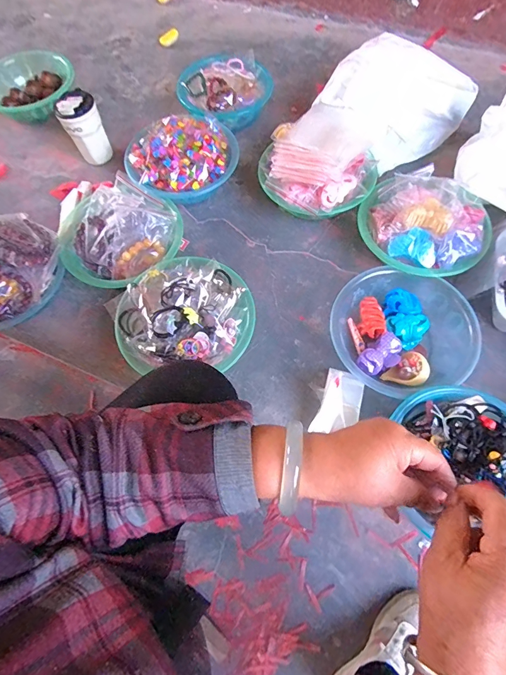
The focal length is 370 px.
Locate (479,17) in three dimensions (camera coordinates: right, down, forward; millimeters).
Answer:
(597, -843, 976)

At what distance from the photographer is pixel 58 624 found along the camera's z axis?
21.2 cm

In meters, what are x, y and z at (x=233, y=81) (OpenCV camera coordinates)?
(-0.046, -0.615, 0.887)

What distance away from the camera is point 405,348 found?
665mm

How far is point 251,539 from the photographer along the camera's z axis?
73.3 cm

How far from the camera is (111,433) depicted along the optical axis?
0.31 metres

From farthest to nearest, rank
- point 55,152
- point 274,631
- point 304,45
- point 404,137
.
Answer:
point 304,45 > point 55,152 > point 404,137 > point 274,631

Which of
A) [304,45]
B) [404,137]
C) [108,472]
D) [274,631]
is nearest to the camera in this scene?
[108,472]

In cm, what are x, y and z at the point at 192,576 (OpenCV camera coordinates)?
(-11.7, 45.9, 70.9)

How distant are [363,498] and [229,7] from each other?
4.789 ft

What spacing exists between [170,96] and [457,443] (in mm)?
1079

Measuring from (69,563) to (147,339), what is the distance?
398 millimetres

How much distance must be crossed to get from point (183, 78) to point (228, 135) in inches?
8.51

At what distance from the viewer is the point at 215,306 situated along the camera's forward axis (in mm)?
640

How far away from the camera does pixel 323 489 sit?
0.922 ft

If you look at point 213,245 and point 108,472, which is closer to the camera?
point 108,472

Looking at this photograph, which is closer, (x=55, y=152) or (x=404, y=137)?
(x=404, y=137)

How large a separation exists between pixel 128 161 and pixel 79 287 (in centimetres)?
28.5

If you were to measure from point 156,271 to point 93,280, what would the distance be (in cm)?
14.2

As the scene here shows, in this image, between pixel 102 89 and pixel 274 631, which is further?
pixel 102 89

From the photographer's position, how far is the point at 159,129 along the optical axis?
2.589 ft

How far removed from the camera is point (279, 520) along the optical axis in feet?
2.43

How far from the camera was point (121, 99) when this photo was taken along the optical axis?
103.8 centimetres
